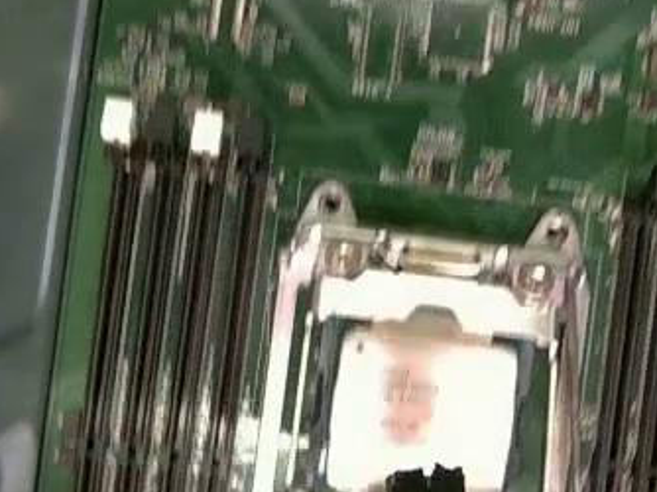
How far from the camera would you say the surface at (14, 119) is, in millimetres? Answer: 159 mm
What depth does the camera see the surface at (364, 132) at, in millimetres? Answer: 191 mm
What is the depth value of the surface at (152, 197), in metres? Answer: 0.19 m
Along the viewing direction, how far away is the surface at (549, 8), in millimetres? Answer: 189 mm
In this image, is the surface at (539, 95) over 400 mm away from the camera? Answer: nope
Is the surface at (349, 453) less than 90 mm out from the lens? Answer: nope
